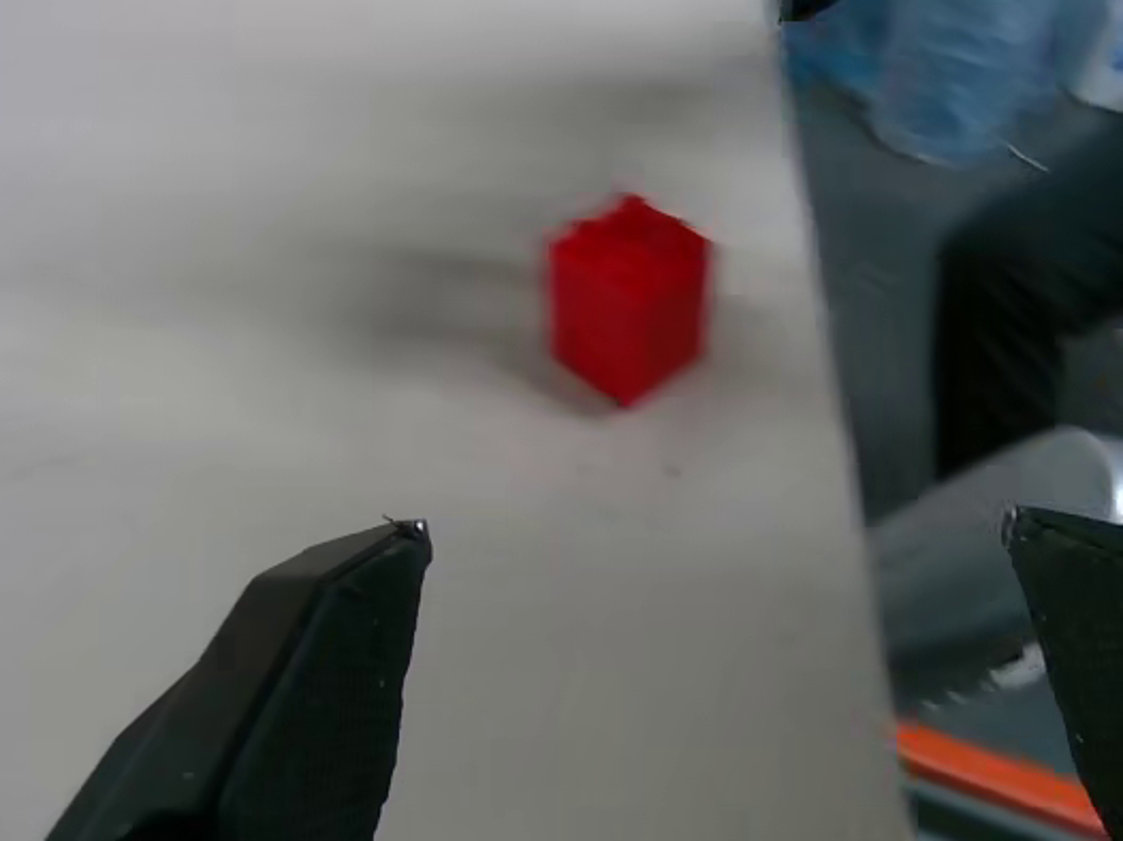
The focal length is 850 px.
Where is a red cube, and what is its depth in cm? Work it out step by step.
Location: (628, 270)
Edge pixels: (629, 195), (629, 404)
Apparent size = 404 - 195 = 209 px
Real size ≈ 5.2 cm
Distance from the camera = focal length · real size / apparent size = 850 · 5.2 / 209 = 21.1 cm
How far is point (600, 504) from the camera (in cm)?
20.3
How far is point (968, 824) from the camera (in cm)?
80.8
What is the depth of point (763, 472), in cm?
21.1
